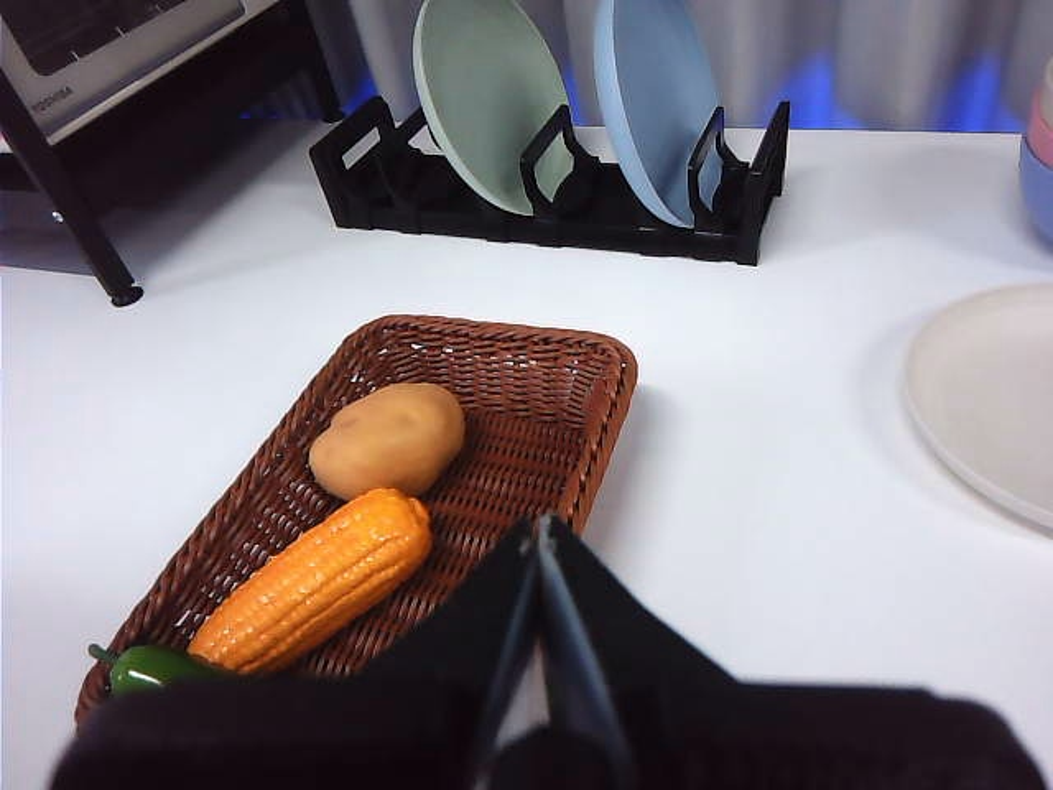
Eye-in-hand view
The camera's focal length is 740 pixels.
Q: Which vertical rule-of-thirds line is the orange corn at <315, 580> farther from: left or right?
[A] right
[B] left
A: A
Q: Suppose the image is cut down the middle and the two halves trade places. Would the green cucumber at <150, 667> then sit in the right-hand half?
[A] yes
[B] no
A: A
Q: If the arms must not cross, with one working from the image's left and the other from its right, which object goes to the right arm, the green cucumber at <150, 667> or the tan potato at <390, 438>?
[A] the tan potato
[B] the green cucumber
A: A
